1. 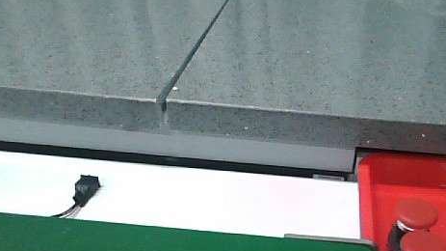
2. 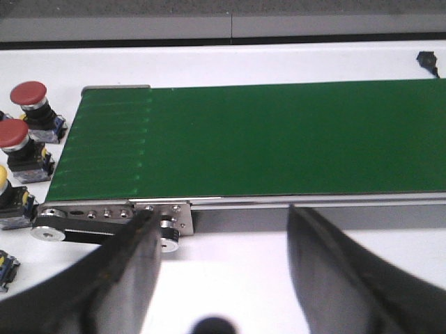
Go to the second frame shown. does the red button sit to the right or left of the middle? Left
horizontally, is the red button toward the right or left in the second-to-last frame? Right
